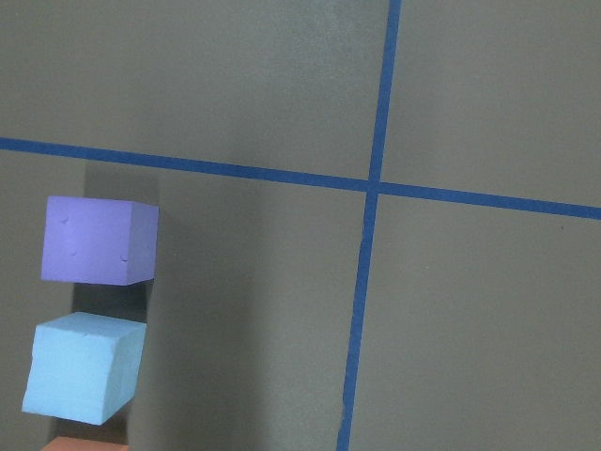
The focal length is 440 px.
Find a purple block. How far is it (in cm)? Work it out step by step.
Location: (99, 240)
Endpoints: (97, 282), (103, 199)
Apparent size = √((103 − 97)² + (282 − 199)²) = 83 px
Physical size ≈ 5.9 cm
Distance from the camera = focal length × physical size ÷ apparent size = 440 × 5.9 ÷ 83 = 31.3 cm
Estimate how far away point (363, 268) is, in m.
0.368
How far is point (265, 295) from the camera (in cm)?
36.7
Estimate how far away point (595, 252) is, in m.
0.367
